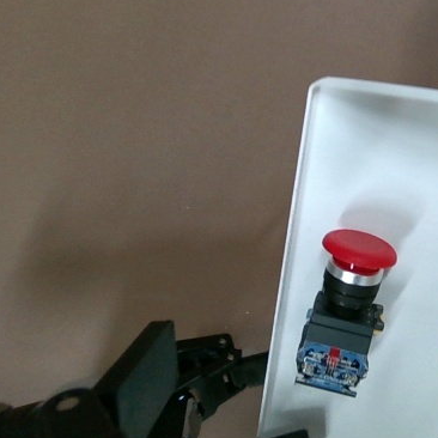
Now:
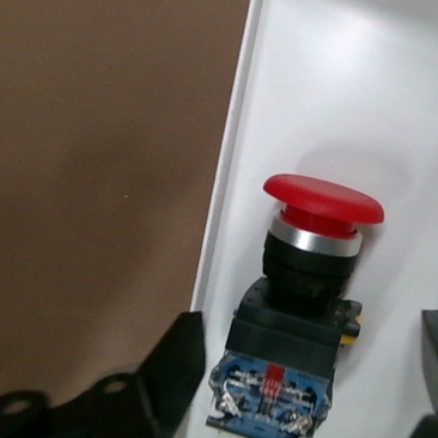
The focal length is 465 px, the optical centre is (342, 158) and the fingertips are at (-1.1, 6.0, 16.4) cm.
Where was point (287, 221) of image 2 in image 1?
[338, 265]
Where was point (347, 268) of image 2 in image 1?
[375, 290]
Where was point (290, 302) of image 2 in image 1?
[341, 311]
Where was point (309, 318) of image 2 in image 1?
[353, 321]
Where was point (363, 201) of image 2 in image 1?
[385, 252]
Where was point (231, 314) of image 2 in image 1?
[306, 312]
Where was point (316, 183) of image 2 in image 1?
[355, 241]
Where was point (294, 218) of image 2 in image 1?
[342, 264]
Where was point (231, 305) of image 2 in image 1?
[305, 307]
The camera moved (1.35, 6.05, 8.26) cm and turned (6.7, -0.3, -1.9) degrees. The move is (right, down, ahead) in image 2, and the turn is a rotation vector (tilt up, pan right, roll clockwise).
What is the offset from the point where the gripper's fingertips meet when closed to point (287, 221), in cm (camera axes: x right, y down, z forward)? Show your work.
Match in image 1: (338, 265)
Lens distortion: small
With the camera's turn undone = (338, 265) rotated by (-6.7, 0.3, 1.9) degrees = (336, 324)
Disparity in y = 324 − 221 = 103 px
Pixels from centre = 324 − 158 = 166 px
Depth = (focal length × move down − pixels from centre × move ahead) / disparity = (465 × 6.05 − 166 × 8.26) / 103 = (2813.25 − 1371.16) / 103 = 1442.09 / 103 = 14.0 cm
Right of the camera = (x − centre x) × depth / focal length = (287 − 342) × 14.0 / 465 = -1.7 cm
Down from the camera = (y − centre y) × depth / focal length = (221 − 158) × 14.0 / 465 = 1.9 cm
From the fingertips = (right, down, depth) − fingertips = (-1.7, 1.9, 14.0) − (-1.1, 6.0, 16.4) = (-0.6, -4.1, -2.4) cm
If I closed now, would that point be between the fingertips? no
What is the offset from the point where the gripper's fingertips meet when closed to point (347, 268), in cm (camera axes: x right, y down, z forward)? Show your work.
Match in image 1: (375, 290)
Lens distortion: small
With the camera's turn undone = (375, 290) rotated by (-6.7, 0.3, 1.9) degrees = (373, 352)
Disparity in y = 352 − 268 = 84 px
Pixels from centre = 352 − 158 = 194 px
Depth = (focal length × move down − pixels from centre × move ahead) / disparity = (465 × 6.05 − 194 × 8.26) / 84 = (2813.25 − 1602.44) / 84 = 1210.81 / 84 = 14.4 cm
Right of the camera = (x − centre x) × depth / focal length = (347 − 342) × 14.4 / 465 = 0.2 cm
Down from the camera = (y − centre y) × depth / focal length = (268 − 158) × 14.4 / 465 = 3.4 cm
From the fingertips = (right, down, depth) − fingertips = (0.2, 3.4, 14.4) − (-1.1, 6.0, 16.4) = (1.3, -2.6, -2.0) cm
If I closed now, would that point be between the fingertips? no
